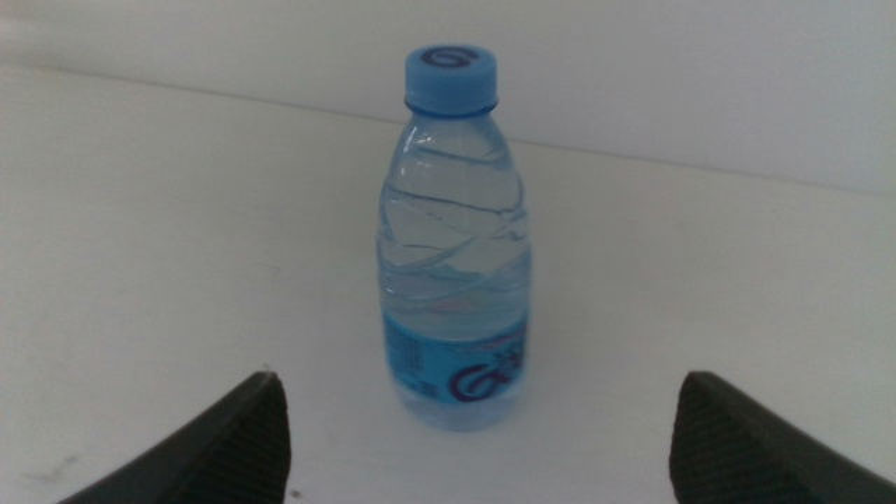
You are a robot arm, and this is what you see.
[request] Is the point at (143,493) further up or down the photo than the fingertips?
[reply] down
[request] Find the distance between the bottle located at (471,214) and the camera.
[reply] 22.8 cm
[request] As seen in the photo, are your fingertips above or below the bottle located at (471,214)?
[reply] below
